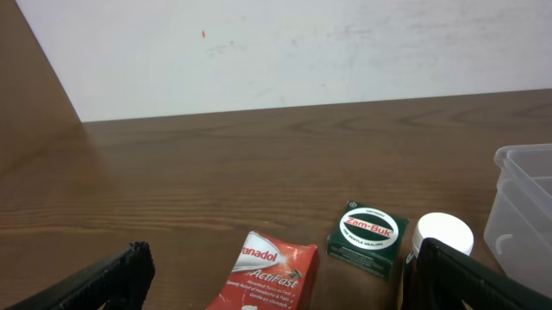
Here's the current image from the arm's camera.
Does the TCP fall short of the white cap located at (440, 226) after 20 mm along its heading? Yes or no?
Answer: yes
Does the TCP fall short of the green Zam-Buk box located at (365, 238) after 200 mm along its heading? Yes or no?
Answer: no
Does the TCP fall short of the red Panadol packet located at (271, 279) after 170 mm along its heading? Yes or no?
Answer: no
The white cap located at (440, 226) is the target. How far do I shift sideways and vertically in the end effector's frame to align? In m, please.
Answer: right 0.10 m, down 0.04 m
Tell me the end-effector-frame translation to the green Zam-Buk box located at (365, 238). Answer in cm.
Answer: right 8 cm, down 12 cm, forward 13 cm
